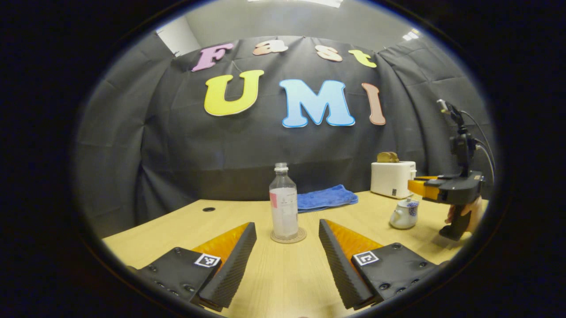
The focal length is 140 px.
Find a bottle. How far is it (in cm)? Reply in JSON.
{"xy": [281, 187], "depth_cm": 27.2}
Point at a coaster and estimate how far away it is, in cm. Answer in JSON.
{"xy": [301, 234], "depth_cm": 29.1}
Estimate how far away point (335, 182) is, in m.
0.619
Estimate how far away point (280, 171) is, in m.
0.282
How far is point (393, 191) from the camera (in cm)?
43.4
